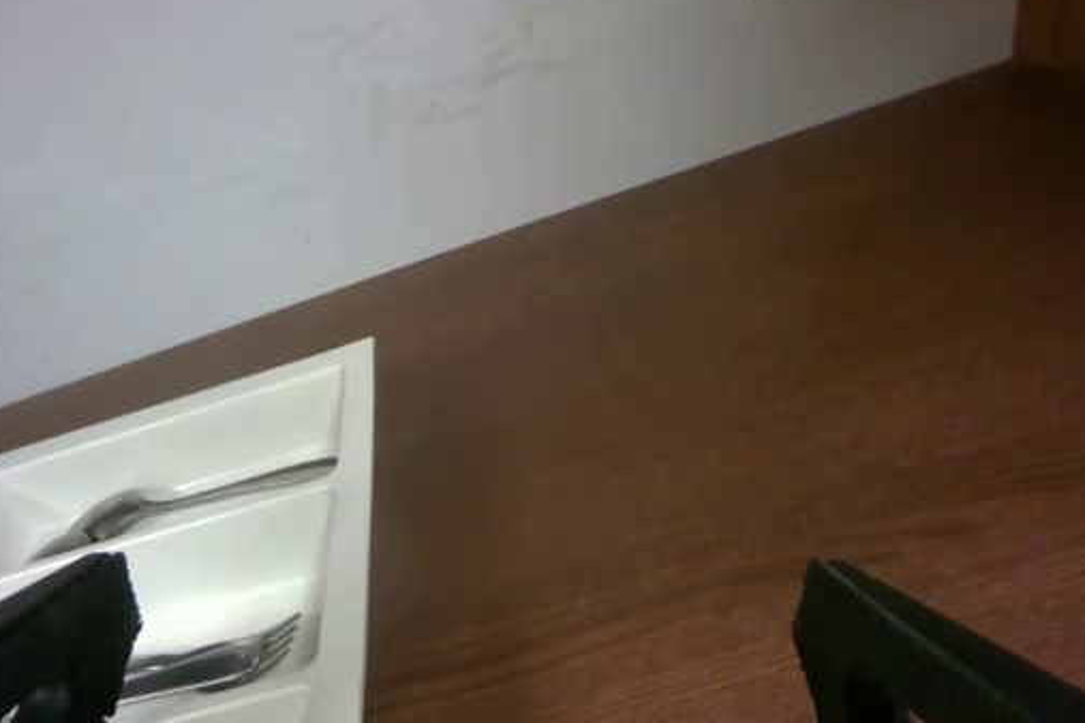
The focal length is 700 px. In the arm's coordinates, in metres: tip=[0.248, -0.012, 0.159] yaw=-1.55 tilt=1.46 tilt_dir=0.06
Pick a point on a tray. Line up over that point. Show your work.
Tray: at (354, 595)
Going straight down, the gripper lands: below the image
Offset right in the image ≈ -0.080 m
Offset up in the image ≈ 0.110 m
Image right, in the arm's axes = (cos(yaw), sin(yaw)) = (cos(-1.55), sin(-1.55)) = (0.021, -1.000)
Image up, in the arm's axes = (-sin(yaw), cos(yaw)) = (1.000, 0.021)
Move = offset right · image right + offset up · image up = -0.080 · (0.021, -1.000) + 0.110 · (1.000, 0.021) = (0.108, 0.082) m
Target = tip + move = (0.248, -0.012) + (0.108, 0.082) = (0.356, 0.070) m
Distance to move = √(0.108² + 0.082²) = 0.136 m
Lined up to begin with (within 0.02 m)? 0.136 ≥ 0.02, so no
